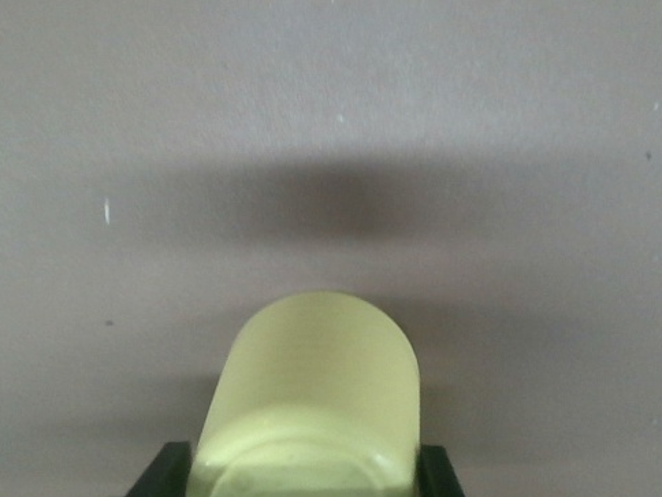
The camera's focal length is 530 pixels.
Pick the farther one: the yellow cup located at (313, 397) or pixel (97, 70).
=> pixel (97, 70)
How far would I have to move to get from pixel (45, 55) to the yellow cup located at (313, 397) in a straight line in inches? Number only.
=> 6.1
Estimate the distance between the camera and pixel (495, 100). In inches, please. Number only.
=> 7.3
What depth would a depth sensor at the camera report for pixel (92, 363) in inches? Number only.
=> 8.2
Report the depth value at pixel (45, 55). In inches, please. Number only.
=> 7.5
Need depth of pixel (56, 378) from the camera. In inches, please. Number only.
=> 8.2
How far is pixel (183, 75) from where the picture was taken in inches? Number only.
=> 7.5
